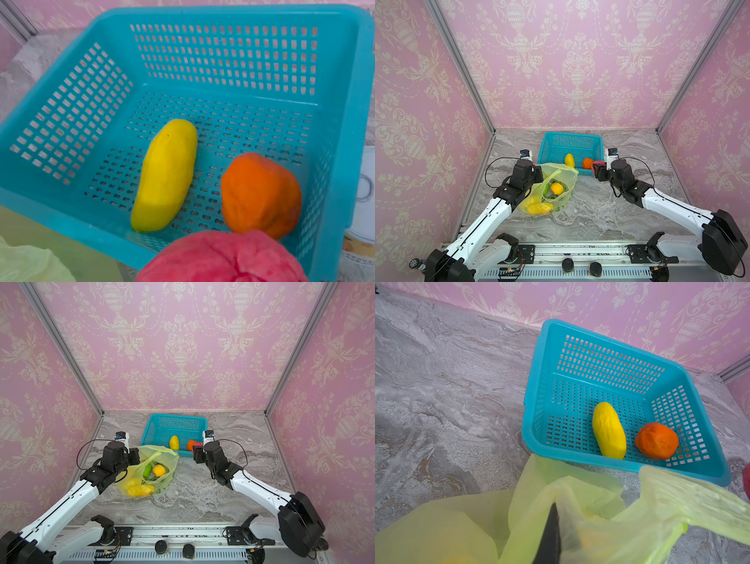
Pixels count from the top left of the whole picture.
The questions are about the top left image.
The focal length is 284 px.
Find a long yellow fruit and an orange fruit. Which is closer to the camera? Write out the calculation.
Long yellow fruit: pixel (166, 176), depth ≈ 28.5 cm
Orange fruit: pixel (259, 195), depth ≈ 22.9 cm
Depths: 22.9 < 28.5
Closer: orange fruit
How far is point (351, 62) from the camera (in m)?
0.237
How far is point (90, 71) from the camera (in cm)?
38.2
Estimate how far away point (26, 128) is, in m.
0.324
